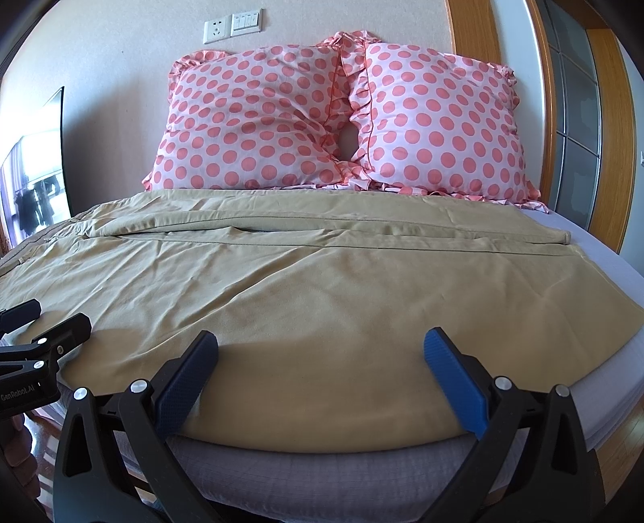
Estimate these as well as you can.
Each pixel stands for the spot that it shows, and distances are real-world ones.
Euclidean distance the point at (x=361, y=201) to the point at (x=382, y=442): 27.5 cm
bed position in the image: (x=322, y=466)
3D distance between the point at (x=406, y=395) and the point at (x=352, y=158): 49.3 cm
